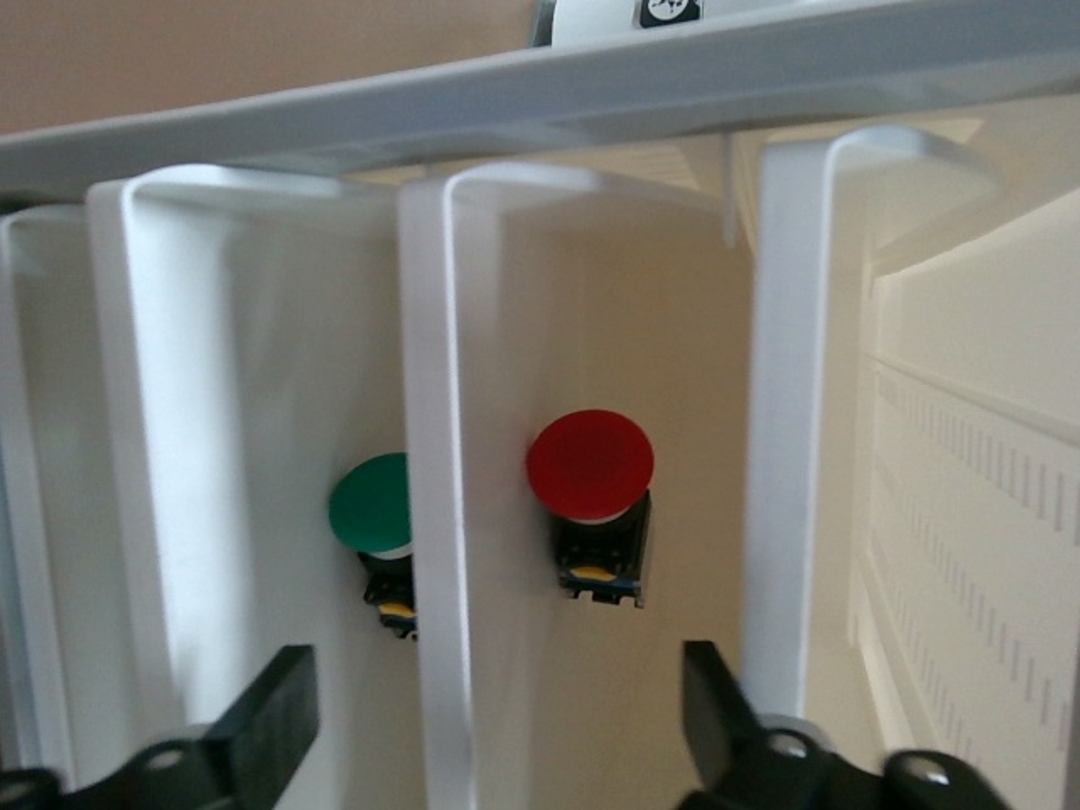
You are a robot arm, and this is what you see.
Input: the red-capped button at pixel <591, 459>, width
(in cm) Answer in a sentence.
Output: The true width of the red-capped button at pixel <591, 459> is 3.7 cm.
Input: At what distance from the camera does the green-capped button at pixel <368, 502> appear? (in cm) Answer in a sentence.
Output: The distance from the camera to the green-capped button at pixel <368, 502> is 21.2 cm.
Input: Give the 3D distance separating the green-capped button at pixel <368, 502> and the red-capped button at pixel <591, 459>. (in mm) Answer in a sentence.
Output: As the crow flies, the green-capped button at pixel <368, 502> to the red-capped button at pixel <591, 459> is 74 mm.
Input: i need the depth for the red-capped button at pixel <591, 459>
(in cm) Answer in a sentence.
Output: Measured from the camera, the red-capped button at pixel <591, 459> is 19.6 cm away.
